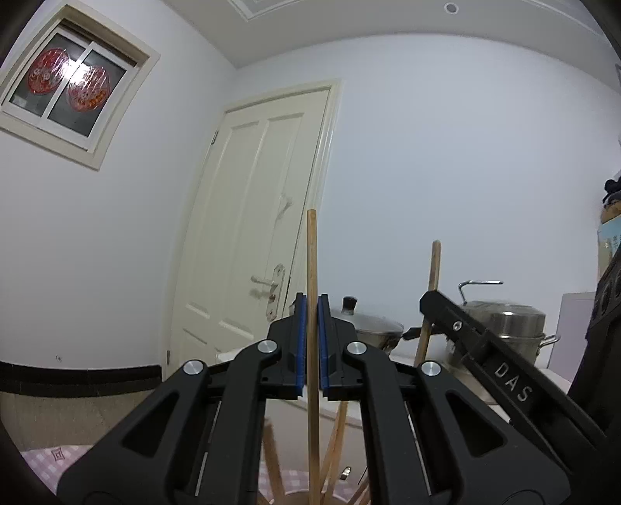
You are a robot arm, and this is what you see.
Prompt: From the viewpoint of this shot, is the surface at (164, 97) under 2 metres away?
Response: yes

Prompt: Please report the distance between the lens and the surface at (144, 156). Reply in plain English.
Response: About 1.110 metres.

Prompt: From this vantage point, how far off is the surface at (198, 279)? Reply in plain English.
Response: Somewhere near 1.244 metres.

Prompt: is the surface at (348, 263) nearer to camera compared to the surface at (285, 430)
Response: no

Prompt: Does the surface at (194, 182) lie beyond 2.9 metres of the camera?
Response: no

